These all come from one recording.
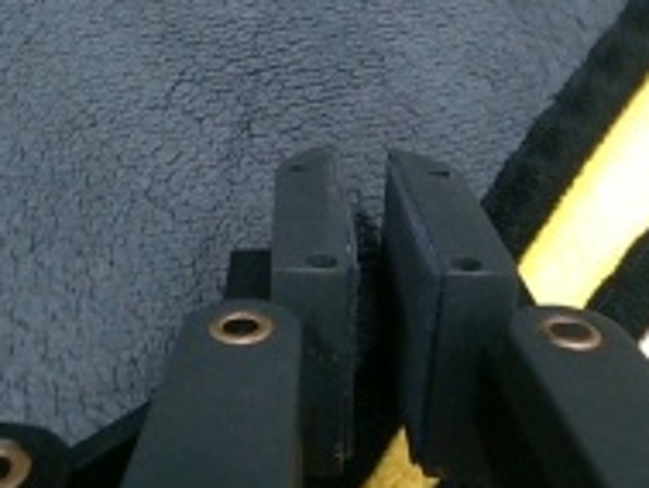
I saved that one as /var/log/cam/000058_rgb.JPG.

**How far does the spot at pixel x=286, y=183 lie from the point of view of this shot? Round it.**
about 9 centimeters

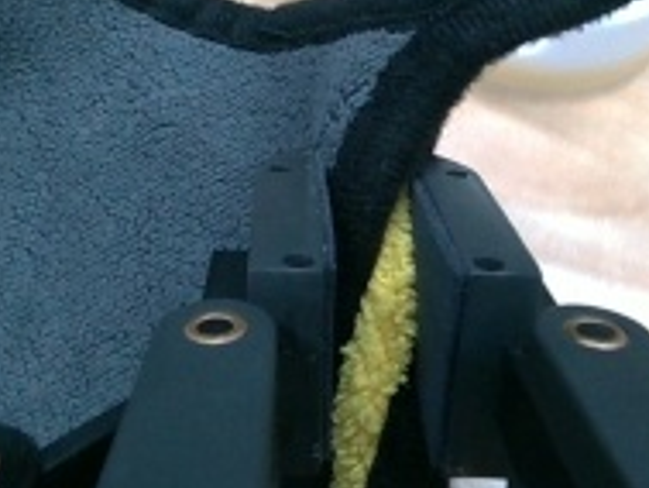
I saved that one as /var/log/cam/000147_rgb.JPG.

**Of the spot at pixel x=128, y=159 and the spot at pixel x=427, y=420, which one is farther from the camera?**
the spot at pixel x=128, y=159

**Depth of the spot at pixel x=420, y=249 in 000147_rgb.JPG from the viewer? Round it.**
about 9 centimeters

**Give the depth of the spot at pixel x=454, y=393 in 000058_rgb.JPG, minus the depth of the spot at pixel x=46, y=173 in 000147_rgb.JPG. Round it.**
-6 centimeters

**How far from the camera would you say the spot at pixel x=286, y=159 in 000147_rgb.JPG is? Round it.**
about 10 centimeters

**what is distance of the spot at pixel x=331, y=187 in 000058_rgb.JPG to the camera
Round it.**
about 9 centimeters

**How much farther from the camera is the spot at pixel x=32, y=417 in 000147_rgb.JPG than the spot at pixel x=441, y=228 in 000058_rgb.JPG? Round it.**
4 centimeters

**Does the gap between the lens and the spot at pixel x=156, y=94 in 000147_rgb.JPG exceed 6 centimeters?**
yes

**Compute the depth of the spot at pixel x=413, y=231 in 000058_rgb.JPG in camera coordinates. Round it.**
about 8 centimeters

